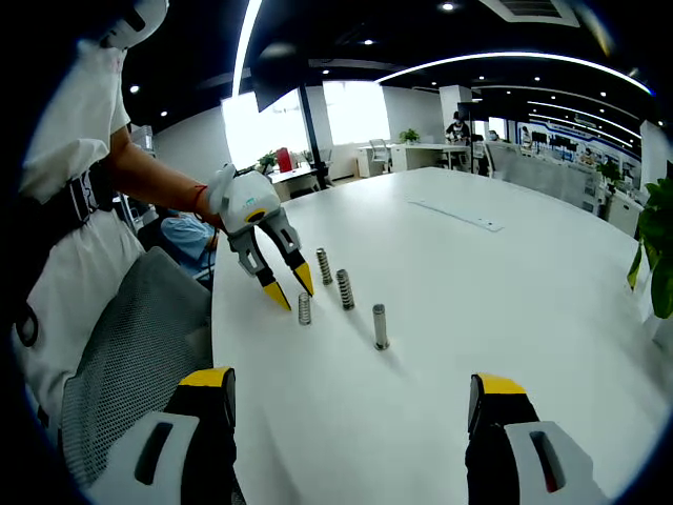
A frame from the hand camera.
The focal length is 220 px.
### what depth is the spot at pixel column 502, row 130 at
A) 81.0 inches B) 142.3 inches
B)

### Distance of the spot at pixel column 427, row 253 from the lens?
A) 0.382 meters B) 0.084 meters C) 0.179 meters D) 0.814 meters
A)

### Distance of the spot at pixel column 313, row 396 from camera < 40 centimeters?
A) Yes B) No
A)

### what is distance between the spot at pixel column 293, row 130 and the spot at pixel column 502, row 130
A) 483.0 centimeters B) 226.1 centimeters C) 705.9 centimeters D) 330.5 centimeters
A)

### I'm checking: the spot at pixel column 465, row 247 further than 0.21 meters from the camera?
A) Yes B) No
A)

